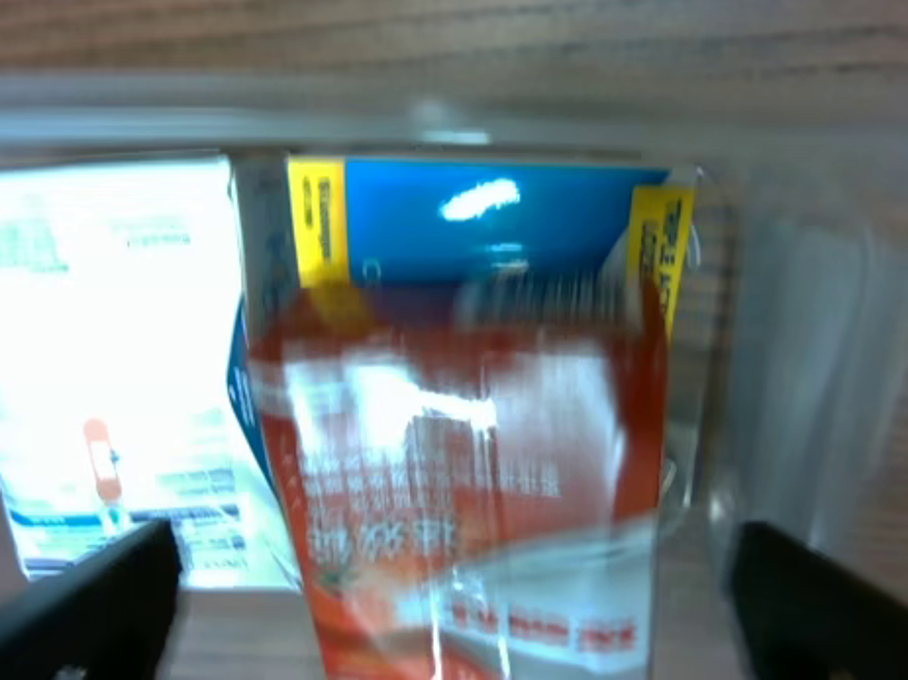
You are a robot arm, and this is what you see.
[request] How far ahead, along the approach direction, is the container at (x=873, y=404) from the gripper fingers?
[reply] 0.069m
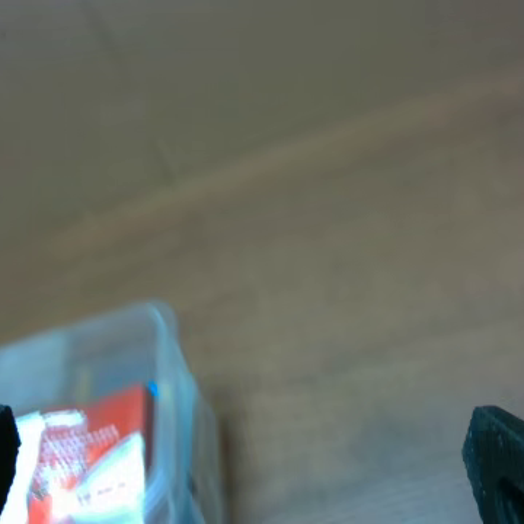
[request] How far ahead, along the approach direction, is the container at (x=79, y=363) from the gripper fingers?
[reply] 0.190m
